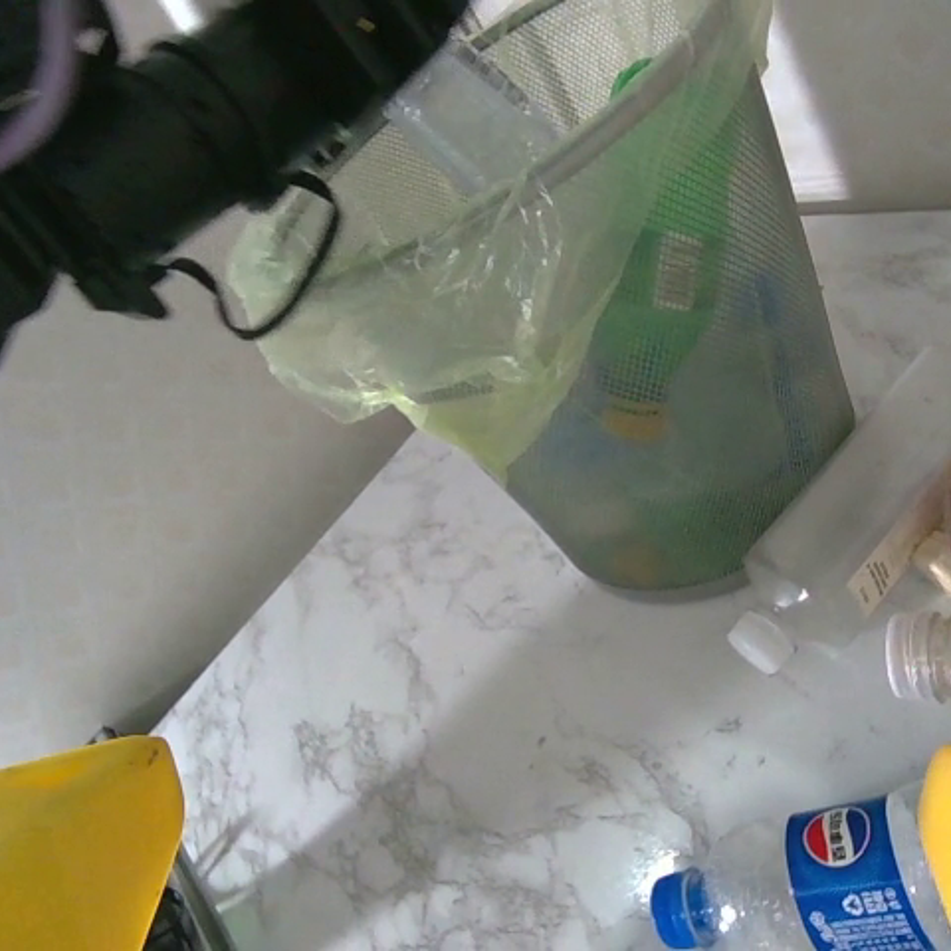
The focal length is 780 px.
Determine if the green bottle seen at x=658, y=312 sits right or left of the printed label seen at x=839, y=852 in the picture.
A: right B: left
B
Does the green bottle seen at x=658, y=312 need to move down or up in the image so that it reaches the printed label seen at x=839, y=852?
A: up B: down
B
